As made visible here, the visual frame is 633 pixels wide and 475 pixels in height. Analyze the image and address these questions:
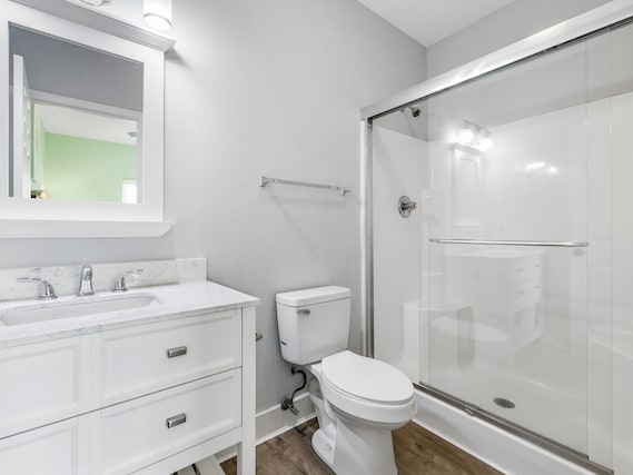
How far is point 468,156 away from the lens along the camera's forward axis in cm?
206

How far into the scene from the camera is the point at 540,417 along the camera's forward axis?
164 centimetres

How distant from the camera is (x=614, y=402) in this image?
161cm

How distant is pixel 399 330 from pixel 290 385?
891 millimetres

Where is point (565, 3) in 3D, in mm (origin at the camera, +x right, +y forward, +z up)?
(1474, 1917, 1382)

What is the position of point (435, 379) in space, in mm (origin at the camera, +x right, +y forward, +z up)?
(736, 2009, -880)

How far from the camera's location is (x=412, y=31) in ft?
8.04

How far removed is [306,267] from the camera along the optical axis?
1878 mm

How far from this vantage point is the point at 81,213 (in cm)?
122

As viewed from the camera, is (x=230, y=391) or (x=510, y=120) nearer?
(x=230, y=391)

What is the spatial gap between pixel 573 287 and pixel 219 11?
2262 millimetres

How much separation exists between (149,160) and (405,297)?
180 cm

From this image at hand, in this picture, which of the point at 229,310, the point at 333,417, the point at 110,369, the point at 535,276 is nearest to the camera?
the point at 110,369

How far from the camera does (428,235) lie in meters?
2.24

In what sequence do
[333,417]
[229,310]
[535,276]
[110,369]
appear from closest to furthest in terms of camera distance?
1. [110,369]
2. [229,310]
3. [333,417]
4. [535,276]

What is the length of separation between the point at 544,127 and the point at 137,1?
83.5 inches

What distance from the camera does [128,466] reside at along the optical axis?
909 mm

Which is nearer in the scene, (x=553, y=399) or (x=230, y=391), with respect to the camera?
(x=230, y=391)

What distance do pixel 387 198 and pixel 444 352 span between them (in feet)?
3.50

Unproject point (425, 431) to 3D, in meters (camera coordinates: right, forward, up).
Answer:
(0.61, 1.82, -1.08)

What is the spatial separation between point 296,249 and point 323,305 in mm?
344

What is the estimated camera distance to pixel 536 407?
1.71 m

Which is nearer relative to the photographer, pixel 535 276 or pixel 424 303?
pixel 535 276
